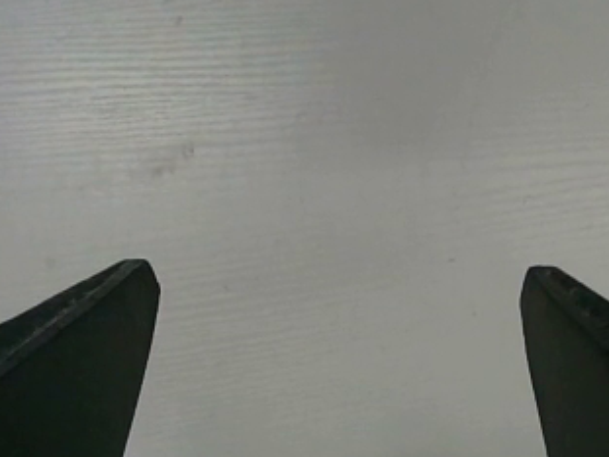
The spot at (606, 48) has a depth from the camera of 0.36 metres.
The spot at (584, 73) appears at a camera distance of 0.36 metres.
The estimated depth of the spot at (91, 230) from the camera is 0.34 metres.
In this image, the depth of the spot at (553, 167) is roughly 0.35 metres.
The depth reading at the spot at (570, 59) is 0.36 metres.
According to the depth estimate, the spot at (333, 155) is 0.35 metres from the camera.
